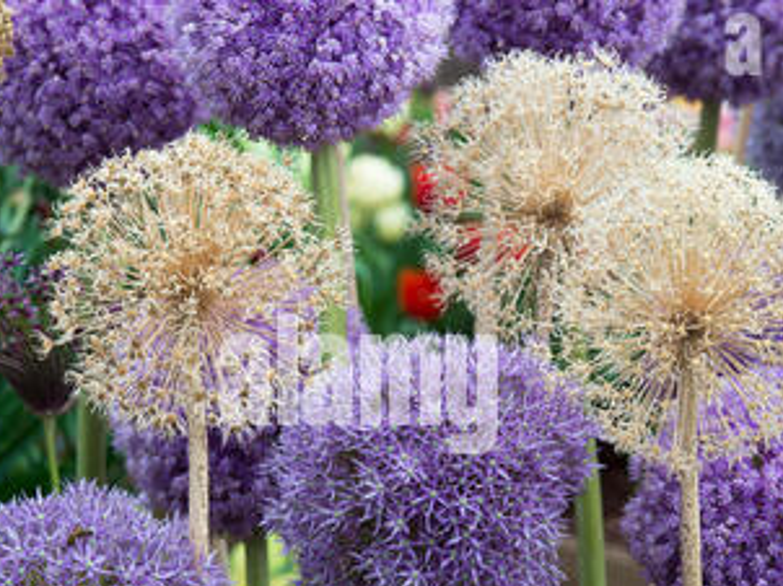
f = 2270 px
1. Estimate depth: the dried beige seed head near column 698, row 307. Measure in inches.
37.3 inches.
